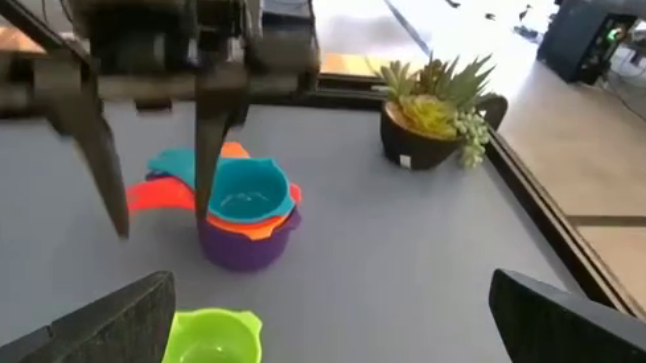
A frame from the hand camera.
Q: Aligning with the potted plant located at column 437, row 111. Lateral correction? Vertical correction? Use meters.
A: right 0.134 / up 0.007
